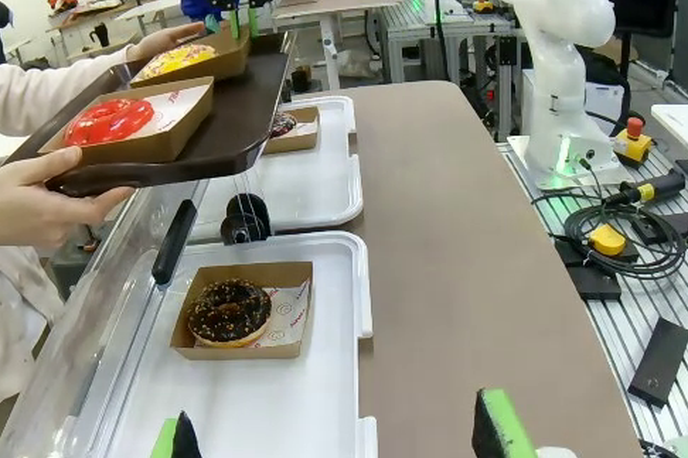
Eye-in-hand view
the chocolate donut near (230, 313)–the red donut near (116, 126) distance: 23.3 centimetres
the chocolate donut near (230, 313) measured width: 8.9 centimetres
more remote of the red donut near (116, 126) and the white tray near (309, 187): The white tray
